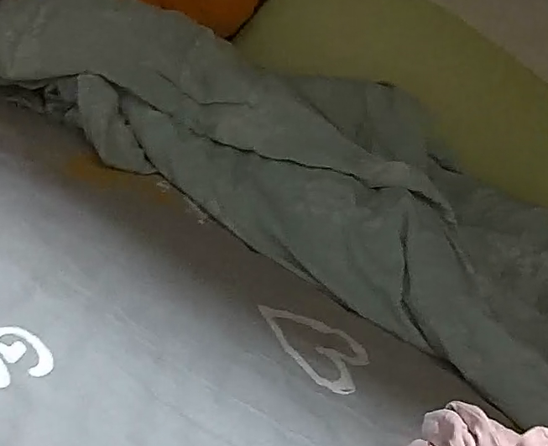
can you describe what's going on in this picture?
a crumpled grey-green cloth, like a blanket, lies across a pale grey surface that looks like a bed sheet with white designs on it, including a heart outline. behind it there's a plain olive-green area and a bit of something orange at the top. a bunched-up piece of pink fabric pokes in at the bottom right.

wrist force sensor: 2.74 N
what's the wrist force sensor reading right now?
the wrist force sensor reads 2.74 N.

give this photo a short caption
rumpled blanket on a grey patterned sheet

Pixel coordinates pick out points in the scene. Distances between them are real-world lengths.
What's the straight distance from pixel (449, 156) over to pixel (180, 66)?
They're about 61.2cm apart.

Could you work out the distance between pixel (81, 271) and the crumpled grey-green quilt at (369, 203)?
Roughly 43.2cm in a straight line.

Would you say pixel (258, 109) or pixel (81, 271) is farther from the camera?
That would be pixel (258, 109).

